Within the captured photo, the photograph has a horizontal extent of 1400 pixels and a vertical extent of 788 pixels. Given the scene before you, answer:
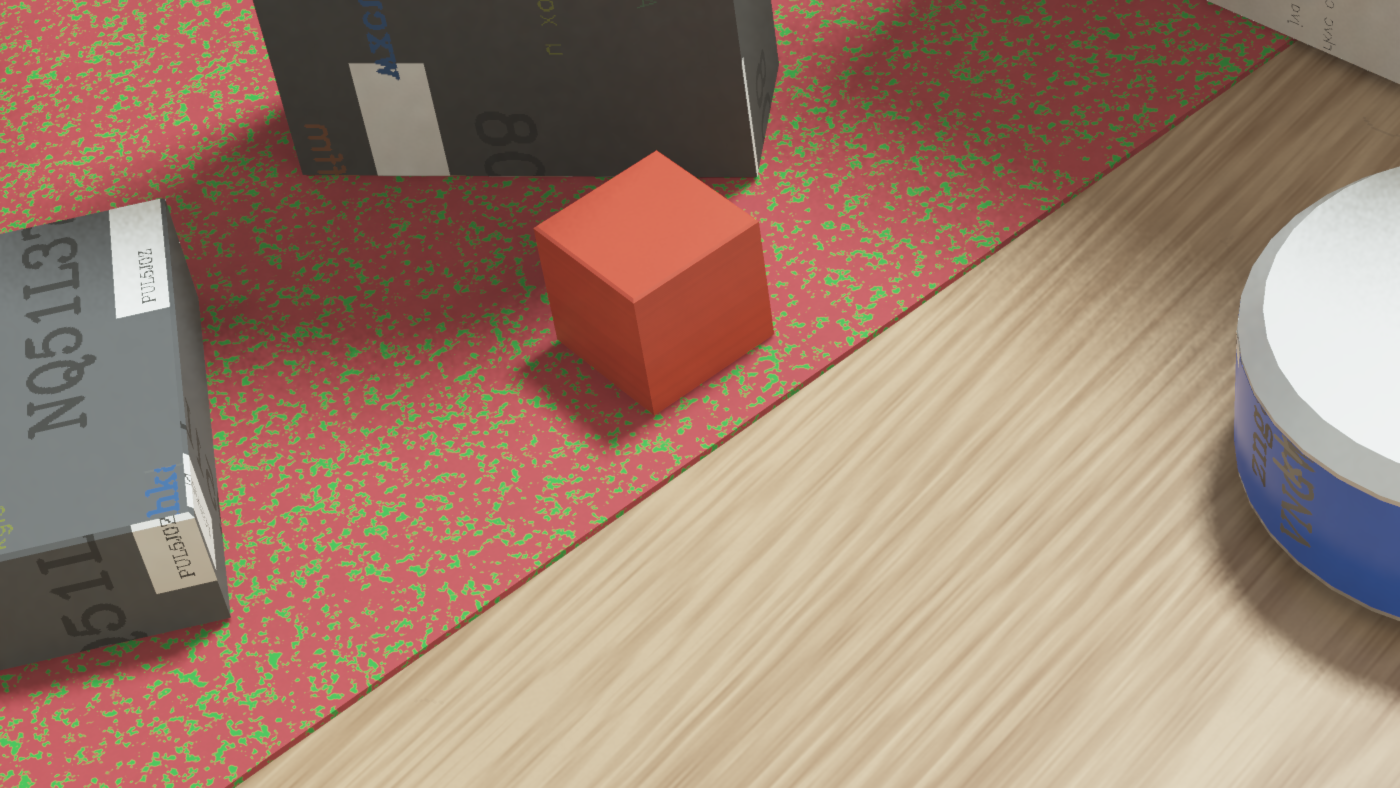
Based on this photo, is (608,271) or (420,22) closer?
(608,271)

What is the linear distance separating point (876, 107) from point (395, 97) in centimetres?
9.5

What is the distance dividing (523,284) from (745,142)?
0.166 ft

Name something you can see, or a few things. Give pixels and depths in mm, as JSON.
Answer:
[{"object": "block", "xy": [656, 281], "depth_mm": 474}]

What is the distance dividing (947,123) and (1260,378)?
120mm

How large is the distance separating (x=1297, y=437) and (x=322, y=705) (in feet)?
0.535

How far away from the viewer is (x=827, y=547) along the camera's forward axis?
1.532 feet

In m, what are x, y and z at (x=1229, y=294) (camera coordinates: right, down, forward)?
(0.096, -0.018, 0.499)

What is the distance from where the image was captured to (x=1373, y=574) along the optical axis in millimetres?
432

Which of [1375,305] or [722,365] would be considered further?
[722,365]

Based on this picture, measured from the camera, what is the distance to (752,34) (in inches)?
20.66

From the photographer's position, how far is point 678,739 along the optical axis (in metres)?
0.442

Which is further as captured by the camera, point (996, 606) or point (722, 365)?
point (722, 365)

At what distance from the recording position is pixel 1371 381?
431mm

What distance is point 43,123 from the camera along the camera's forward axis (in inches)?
22.58

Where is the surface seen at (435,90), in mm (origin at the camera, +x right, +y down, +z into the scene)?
(-51, -58, 529)

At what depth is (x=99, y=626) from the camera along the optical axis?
464mm

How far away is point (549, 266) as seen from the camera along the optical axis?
49.2 cm
